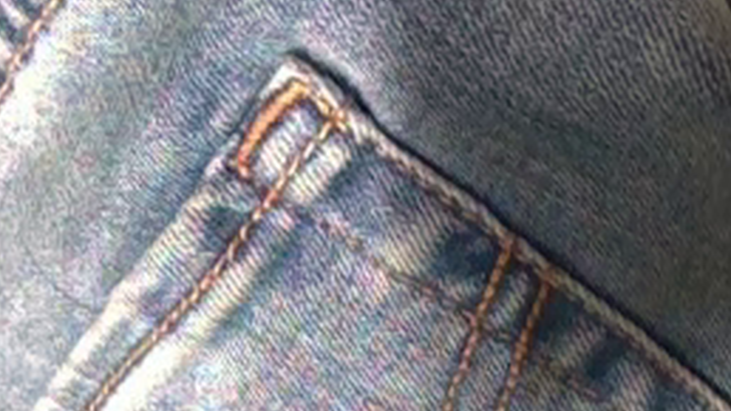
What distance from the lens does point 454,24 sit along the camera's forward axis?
0.305 ft

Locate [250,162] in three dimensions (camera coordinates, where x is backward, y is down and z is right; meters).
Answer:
(-0.105, -0.005, -0.012)

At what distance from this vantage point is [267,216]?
0.351 feet

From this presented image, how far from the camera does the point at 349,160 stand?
102 millimetres

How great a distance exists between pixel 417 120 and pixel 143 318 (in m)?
0.05

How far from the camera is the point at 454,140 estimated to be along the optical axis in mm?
99

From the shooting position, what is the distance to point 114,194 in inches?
4.55

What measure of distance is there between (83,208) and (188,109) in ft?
0.07

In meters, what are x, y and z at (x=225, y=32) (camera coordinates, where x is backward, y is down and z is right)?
(-0.100, -0.018, -0.014)

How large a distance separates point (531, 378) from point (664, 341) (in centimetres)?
1.7

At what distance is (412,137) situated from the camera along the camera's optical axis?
9.9 centimetres

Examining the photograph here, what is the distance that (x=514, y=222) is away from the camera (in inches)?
4.08

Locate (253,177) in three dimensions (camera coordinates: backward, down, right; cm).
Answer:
(-10.6, -0.3, -1.2)

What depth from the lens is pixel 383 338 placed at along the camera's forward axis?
11.1 centimetres

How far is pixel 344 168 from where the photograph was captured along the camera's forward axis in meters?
0.10

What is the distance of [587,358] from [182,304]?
5.0cm

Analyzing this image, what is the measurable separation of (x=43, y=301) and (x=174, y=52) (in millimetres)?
46
